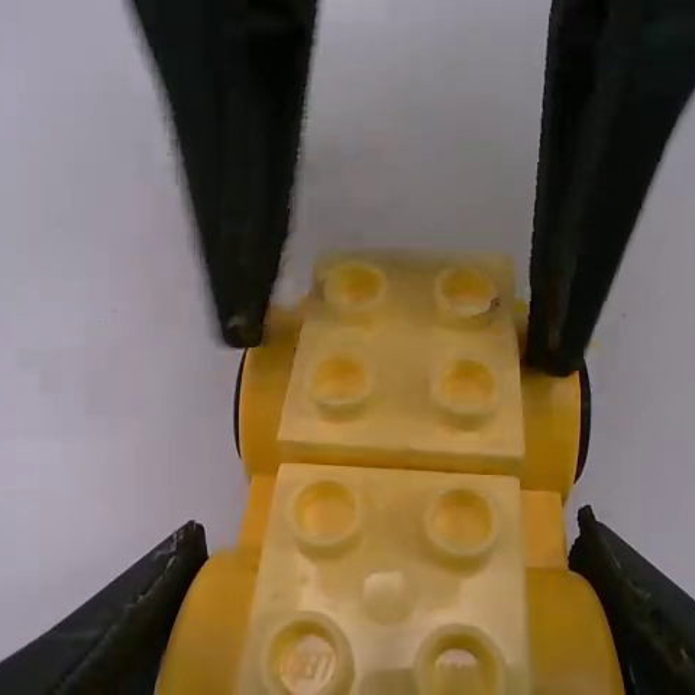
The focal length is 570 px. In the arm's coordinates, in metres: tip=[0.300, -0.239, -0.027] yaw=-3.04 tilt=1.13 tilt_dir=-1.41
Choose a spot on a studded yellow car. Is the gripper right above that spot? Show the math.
Studded yellow car: at (400, 380)
Where the gripper would land: (378, 558)
Offset right in the image ≈ 0.006 m
Offset up in the image ≈ 0.018 m
Image right, in the arm's axes = (cos(yaw), sin(yaw)) = (cos(-3.04), sin(-3.04)) = (-0.995, -0.101)
Image up, in the arm's axes = (-sin(yaw), cos(yaw)) = (0.101, -0.995)
Move = offset right × image right + offset up × image up = 0.006 × (-0.995, -0.101) + 0.018 × (0.101, -0.995) = (-0.004, -0.019) m
Goal = tip + move = (0.300, -0.239) + (-0.004, -0.019) = (0.296, -0.258) m
Distance to move = √((-0.004)² + (-0.019)²) = 0.019 m
Lined up (within 0.02 m)? 0.019 < 0.02, so yes
